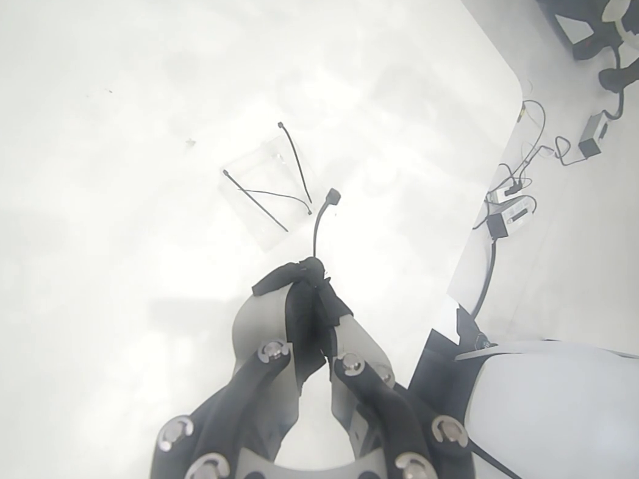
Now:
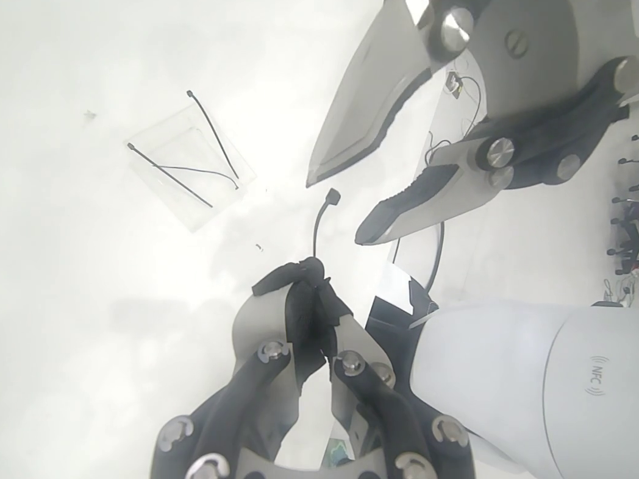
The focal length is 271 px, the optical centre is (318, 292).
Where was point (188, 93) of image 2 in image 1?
[279, 124]
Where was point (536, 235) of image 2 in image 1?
[600, 268]
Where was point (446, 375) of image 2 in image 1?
[512, 424]
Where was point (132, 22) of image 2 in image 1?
[235, 61]
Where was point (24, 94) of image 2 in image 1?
[142, 125]
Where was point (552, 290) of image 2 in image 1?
[616, 331]
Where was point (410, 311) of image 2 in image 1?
[457, 341]
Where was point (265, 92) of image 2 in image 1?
[344, 122]
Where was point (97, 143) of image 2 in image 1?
[194, 168]
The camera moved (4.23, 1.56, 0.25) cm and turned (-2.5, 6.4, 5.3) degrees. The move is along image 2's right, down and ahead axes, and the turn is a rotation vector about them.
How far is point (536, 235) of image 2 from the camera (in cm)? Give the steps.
In image 1: (600, 268)
Lens distortion: small
Corrected for the turn = (600, 268) rotated by (2.5, -6.4, -5.3) degrees = (541, 237)
Shift in x = 541 - 536 = 5 px, too small to triangulate
Depth ≈ 209.9 cm
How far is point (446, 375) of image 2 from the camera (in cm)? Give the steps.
In image 1: (512, 424)
Lens distortion: small
Corrected for the turn = (512, 424) rotated by (2.5, -6.4, -5.3) degrees = (476, 386)
Shift in x = 476 - 446 = 30 px
Pixels from centre = 476 - 318 = 158 px
Depth = (focal length × move right - pixels from centre × move ahead) / shift = (271 × 4.23 - 158 × 0.25) / 30 = (1146.33 - 39.5) / 30 = 1106.83 / 30 = 36.9 cm
